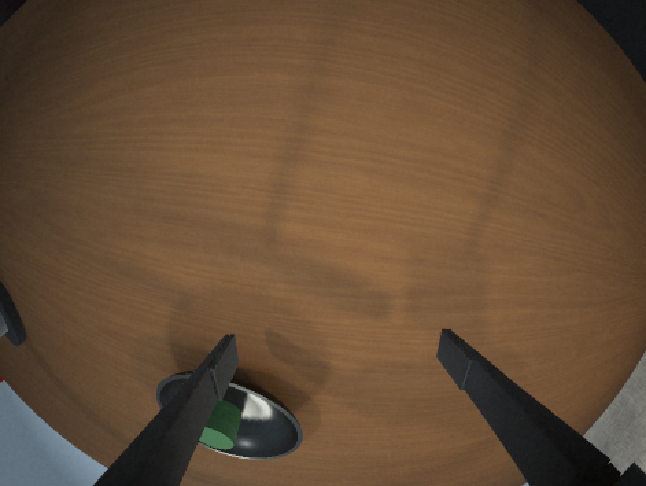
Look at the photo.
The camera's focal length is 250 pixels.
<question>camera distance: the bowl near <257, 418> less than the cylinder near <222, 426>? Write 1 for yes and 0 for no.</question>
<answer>0</answer>
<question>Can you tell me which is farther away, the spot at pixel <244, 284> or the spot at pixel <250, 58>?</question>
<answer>spot at pixel <244, 284></answer>
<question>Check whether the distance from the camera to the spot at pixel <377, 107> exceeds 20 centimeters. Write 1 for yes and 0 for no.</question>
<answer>0</answer>
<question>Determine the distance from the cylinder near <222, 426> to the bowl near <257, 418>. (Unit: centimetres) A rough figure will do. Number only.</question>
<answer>3</answer>
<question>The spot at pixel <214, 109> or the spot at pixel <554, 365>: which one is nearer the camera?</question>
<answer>spot at pixel <214, 109></answer>
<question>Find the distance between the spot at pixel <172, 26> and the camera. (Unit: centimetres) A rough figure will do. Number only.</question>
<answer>8</answer>
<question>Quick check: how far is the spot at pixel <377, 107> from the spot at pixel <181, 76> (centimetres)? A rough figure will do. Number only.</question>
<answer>9</answer>
